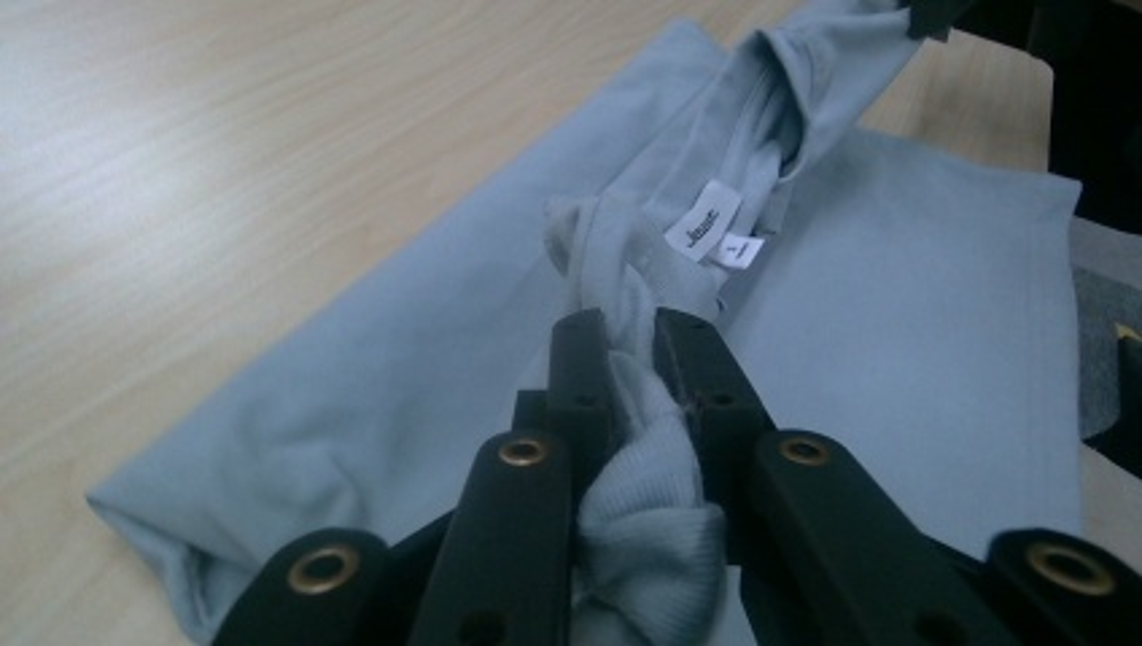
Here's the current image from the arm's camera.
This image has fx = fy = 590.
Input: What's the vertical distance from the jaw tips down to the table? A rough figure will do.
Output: 8 cm
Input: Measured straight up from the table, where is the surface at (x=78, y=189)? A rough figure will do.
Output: 0 cm
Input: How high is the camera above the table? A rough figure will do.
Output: 17 cm
